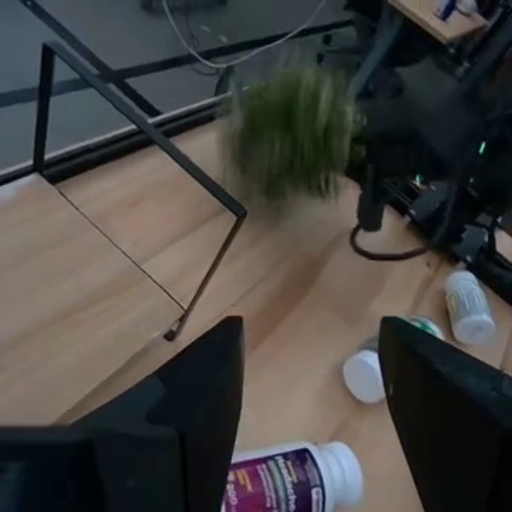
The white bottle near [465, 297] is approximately 5.0 centimeters in width.
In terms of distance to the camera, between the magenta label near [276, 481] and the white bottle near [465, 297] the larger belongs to the white bottle.
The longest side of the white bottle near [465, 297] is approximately 10.5 centimeters.
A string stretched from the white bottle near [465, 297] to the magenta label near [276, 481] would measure 38.8 centimeters.
